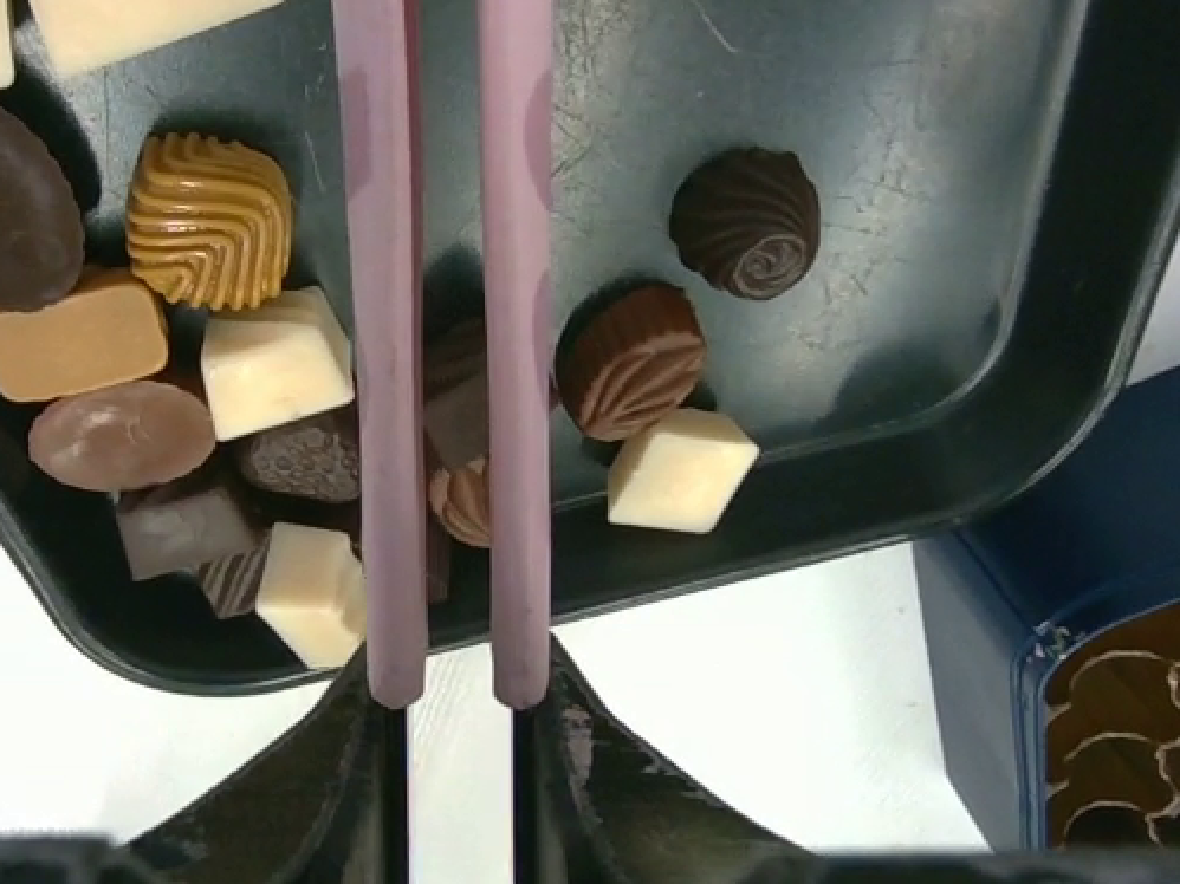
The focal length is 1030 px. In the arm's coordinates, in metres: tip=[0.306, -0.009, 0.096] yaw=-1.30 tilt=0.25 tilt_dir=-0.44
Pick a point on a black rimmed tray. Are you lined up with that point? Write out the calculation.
Black rimmed tray: pixel (973, 228)
Where the gripper would land: (411, 407)
Offset right in the image ~ 0.126 m
Offset up in the image ~ 0.017 m
Image right, in the arm's axes = (cos(yaw), sin(yaw)) = (cos(-1.30), sin(-1.30)) = (0.267, -0.964)
Image up, in the arm's axes = (-sin(yaw), cos(yaw)) = (0.964, 0.267)
Move = offset right * image right + offset up * image up = 0.126 * (0.267, -0.964) + 0.017 * (0.964, 0.267) = (0.050, -0.117) m
New position = tip + move = (0.306, -0.009) + (0.050, -0.117) = (0.356, -0.126) m
Distance to move = sqrt(0.050**2 + (-0.117)**2) = 0.127 m
Lined up (within 0.02 m)? 0.127 >= 0.02, so no
